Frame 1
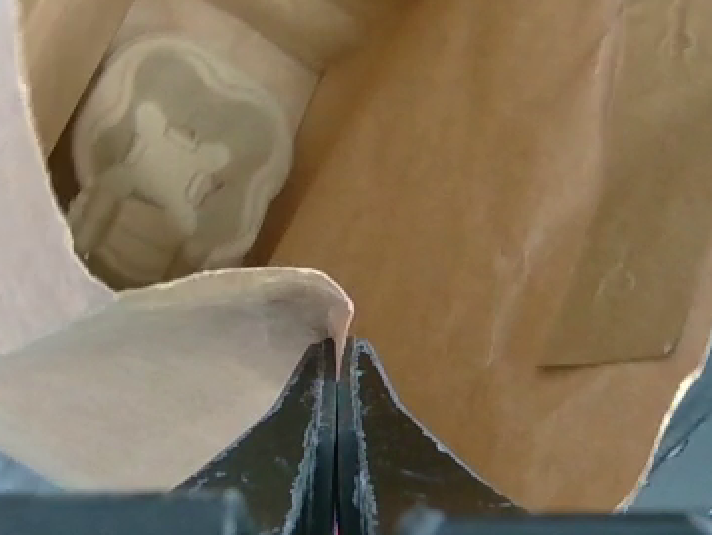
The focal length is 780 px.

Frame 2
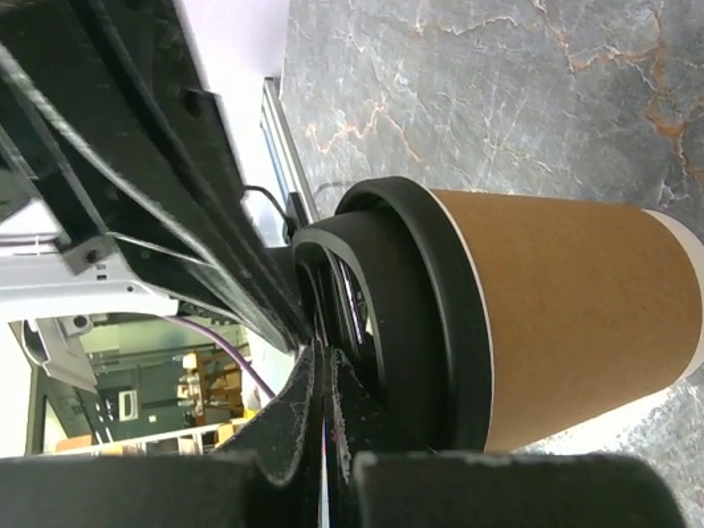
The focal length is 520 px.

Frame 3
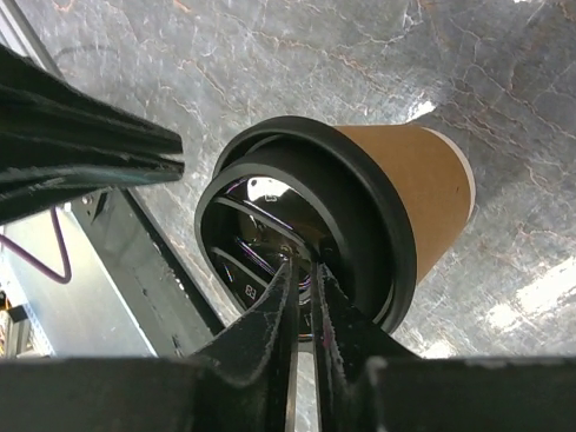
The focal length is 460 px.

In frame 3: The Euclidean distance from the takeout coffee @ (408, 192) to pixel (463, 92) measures 8.3 centimetres.
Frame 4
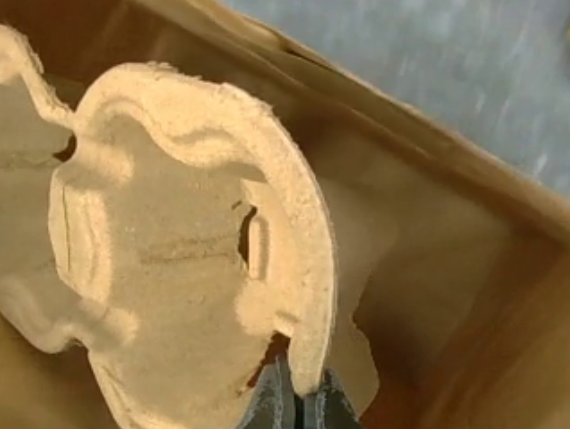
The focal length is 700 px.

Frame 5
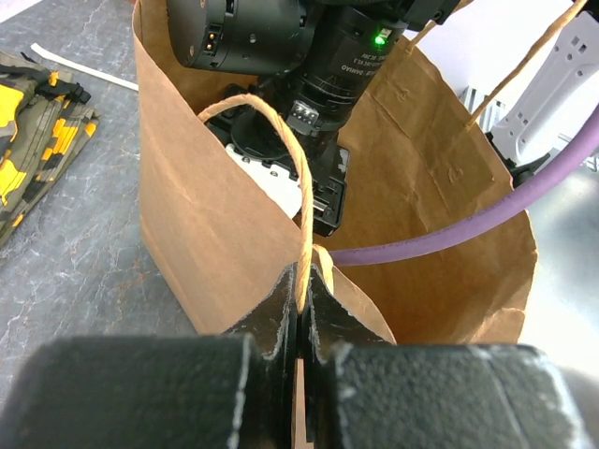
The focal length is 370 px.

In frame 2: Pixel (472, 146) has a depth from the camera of 27.0 centimetres.
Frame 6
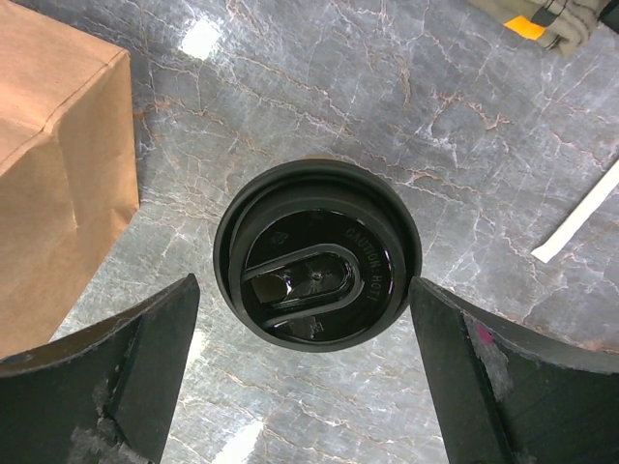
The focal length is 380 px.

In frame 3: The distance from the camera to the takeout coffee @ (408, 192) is 14.8 centimetres.
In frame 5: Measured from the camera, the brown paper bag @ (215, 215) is 19.2 centimetres away.
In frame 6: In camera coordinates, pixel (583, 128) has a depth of 22.5 centimetres.
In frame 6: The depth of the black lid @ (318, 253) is 14.1 centimetres.
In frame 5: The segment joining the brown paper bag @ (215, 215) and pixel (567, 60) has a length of 37.9 centimetres.
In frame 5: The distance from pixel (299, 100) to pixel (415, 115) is 9.5 centimetres.
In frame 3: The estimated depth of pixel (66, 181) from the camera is 14.0 centimetres.
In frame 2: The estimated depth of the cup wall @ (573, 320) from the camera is 11.9 centimetres.
